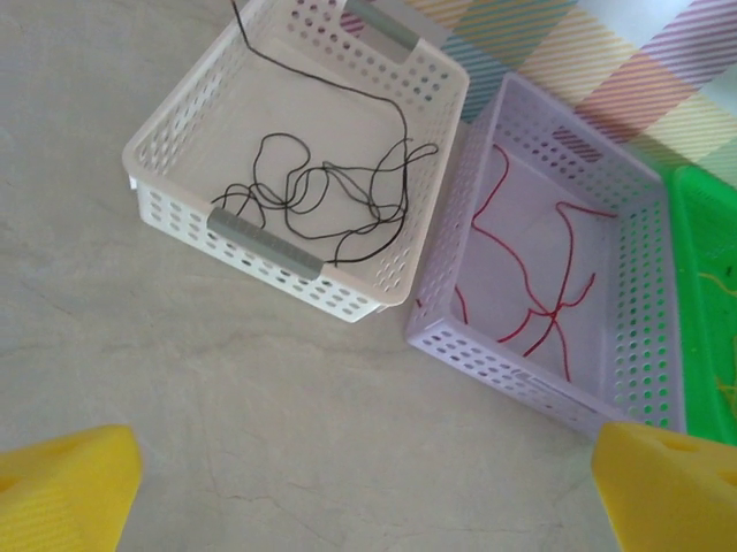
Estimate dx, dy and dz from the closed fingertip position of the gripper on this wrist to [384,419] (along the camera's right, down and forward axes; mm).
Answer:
(17, 80, 274)

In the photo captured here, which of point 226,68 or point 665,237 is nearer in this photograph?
point 226,68

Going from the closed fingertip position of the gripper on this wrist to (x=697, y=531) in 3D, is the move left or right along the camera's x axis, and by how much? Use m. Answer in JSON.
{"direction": "right", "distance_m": 0.049}

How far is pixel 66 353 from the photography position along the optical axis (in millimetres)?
295

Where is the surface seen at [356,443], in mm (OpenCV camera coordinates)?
(-4, 129, 350)

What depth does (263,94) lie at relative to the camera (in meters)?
0.444

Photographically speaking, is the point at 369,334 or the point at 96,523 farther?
the point at 369,334

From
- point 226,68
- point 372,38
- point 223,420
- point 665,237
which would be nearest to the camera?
point 223,420

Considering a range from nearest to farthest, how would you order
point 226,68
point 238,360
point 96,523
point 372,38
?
point 96,523 < point 238,360 < point 226,68 < point 372,38

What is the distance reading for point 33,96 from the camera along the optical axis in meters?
0.353

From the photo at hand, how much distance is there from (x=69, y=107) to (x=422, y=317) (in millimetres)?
335

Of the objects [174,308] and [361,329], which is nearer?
[174,308]

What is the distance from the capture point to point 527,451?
0.411 m

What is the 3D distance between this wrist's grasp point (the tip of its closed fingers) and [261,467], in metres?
0.254

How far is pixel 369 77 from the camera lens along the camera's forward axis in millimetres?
490

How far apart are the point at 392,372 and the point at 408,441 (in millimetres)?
57

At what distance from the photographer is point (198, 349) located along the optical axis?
12.98 inches

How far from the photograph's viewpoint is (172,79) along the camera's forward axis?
41.2 centimetres

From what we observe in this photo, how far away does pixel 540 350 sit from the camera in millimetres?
459

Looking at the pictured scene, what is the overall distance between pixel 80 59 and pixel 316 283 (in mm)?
286

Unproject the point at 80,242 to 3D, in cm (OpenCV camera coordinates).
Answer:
(-20.4, -2.6, 32.5)

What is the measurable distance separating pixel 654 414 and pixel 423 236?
0.279 metres

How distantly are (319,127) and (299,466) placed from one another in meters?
0.318

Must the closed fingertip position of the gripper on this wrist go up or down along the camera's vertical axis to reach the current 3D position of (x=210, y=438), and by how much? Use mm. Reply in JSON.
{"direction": "down", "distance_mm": 76}

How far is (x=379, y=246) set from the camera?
0.428 m

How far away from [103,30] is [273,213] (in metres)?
0.228

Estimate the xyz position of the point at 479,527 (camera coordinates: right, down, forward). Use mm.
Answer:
(95, 203, 363)
